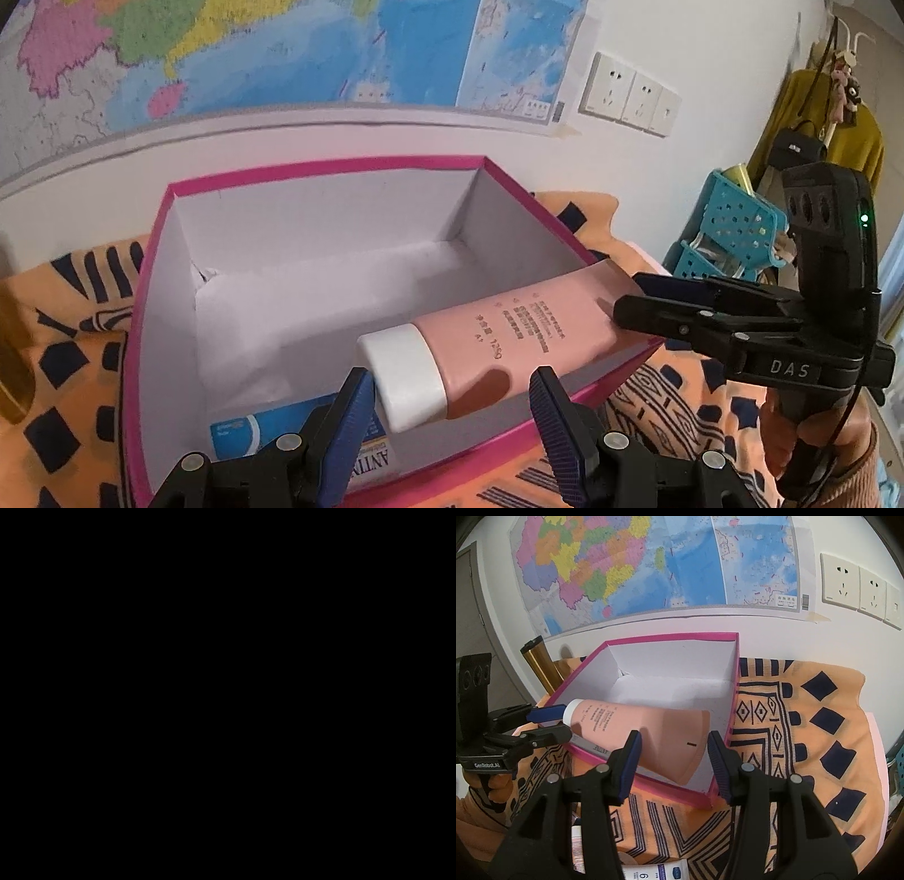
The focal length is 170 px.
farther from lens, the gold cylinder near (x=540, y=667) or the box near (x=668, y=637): The gold cylinder
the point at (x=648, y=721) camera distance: 13 cm
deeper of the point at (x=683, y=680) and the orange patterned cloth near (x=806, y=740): The point at (x=683, y=680)
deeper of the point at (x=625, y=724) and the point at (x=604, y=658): The point at (x=604, y=658)
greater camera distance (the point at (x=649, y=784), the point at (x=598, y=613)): The point at (x=598, y=613)
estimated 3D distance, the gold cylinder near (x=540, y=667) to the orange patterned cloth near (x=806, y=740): 64 cm
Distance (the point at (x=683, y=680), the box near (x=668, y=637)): 10 cm
